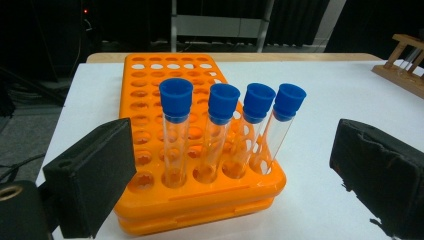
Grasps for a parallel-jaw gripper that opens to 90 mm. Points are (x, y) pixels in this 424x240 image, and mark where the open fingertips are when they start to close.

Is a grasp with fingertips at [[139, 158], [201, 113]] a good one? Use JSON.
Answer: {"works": false, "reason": "blocked"}

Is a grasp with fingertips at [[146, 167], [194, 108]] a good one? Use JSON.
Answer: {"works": false, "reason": "blocked"}

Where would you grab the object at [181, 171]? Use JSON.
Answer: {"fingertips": [[123, 142], [218, 125]]}

